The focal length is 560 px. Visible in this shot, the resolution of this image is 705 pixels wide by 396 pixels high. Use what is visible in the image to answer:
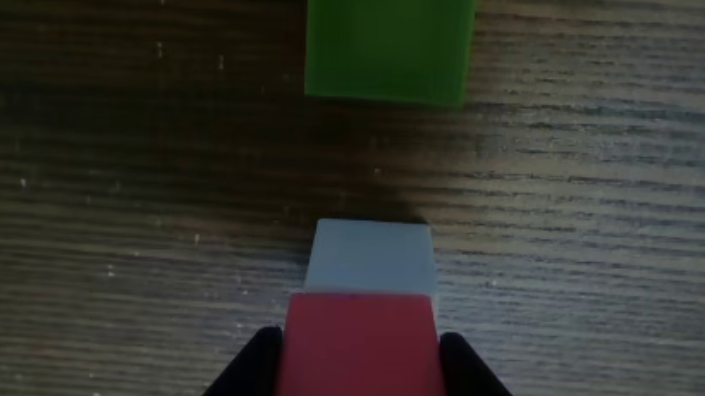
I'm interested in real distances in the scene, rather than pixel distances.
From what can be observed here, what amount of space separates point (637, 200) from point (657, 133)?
16 millimetres

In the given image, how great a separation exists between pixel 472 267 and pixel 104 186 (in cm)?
8.8

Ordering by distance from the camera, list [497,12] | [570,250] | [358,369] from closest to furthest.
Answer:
[358,369]
[497,12]
[570,250]

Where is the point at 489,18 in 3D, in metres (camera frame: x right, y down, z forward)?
(0.027, -0.036, 0.108)

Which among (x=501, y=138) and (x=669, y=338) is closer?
(x=501, y=138)

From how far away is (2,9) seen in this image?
11.2 cm

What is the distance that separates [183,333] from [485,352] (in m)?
0.077

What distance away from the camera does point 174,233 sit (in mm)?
133

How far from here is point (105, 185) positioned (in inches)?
5.05

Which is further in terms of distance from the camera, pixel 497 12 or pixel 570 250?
pixel 570 250

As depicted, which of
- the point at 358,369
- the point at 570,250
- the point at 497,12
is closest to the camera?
the point at 358,369

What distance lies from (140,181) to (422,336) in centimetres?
7.5

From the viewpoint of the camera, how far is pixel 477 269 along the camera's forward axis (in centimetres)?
13.4

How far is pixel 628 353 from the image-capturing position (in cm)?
14.3

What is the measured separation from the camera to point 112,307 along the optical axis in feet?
0.470

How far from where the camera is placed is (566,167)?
0.122m

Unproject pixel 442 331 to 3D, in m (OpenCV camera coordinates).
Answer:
(0.023, 0.033, 0.142)

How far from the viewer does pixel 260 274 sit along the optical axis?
13.7 cm

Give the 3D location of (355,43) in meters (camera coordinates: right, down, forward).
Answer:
(0.000, -0.024, 0.087)

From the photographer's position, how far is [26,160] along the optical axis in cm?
12.6

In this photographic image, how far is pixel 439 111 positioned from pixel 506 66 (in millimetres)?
16
